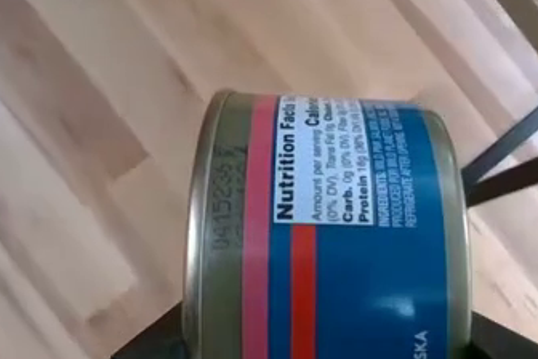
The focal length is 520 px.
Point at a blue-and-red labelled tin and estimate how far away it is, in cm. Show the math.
Position in the image: (322, 284)
Endpoints: (186, 286), (468, 286)
Span in the image = 468 − 186 = 282 px
Real span ≈ 4.4 cm
Distance = focal length × real span / span in the image = 520 × 4.4 / 282 = 8.1 cm
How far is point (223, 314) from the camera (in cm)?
7.9
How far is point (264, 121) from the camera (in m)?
0.094
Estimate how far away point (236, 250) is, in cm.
8.0
